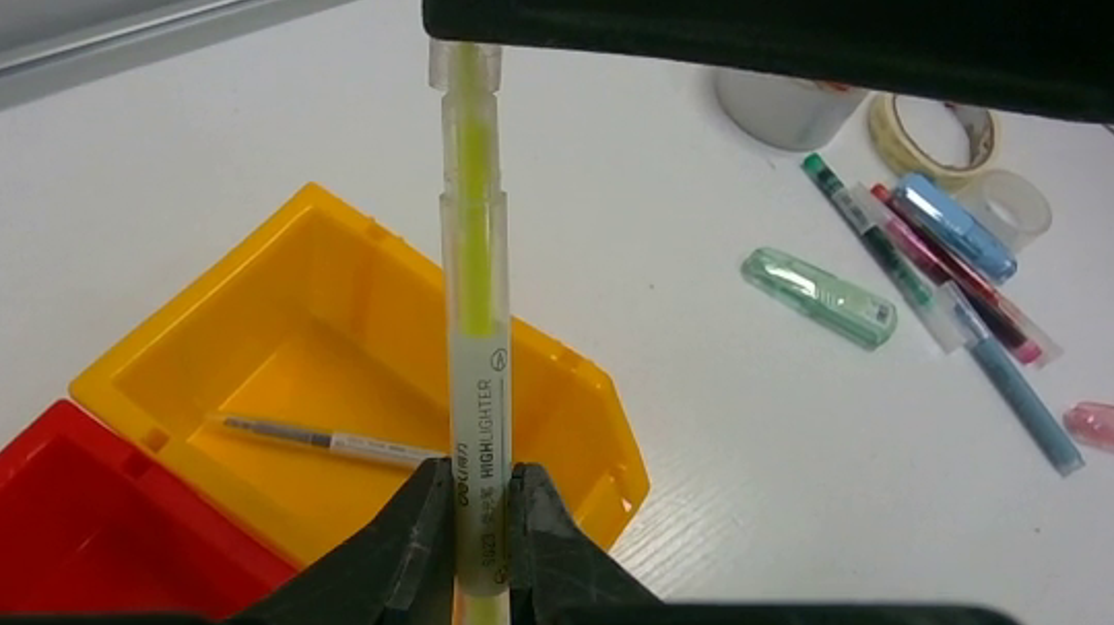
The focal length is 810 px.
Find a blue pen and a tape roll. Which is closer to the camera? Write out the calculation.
Blue pen: at (1046, 430), depth ~ 42.1 cm
Tape roll: at (1005, 203), depth ~ 48.4 cm
Depths: 42.1 < 48.4
Closer: blue pen
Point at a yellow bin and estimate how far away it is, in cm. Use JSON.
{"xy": [312, 326], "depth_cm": 36.1}
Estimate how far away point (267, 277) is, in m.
0.309
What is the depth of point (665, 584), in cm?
34.9
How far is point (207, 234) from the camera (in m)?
0.378
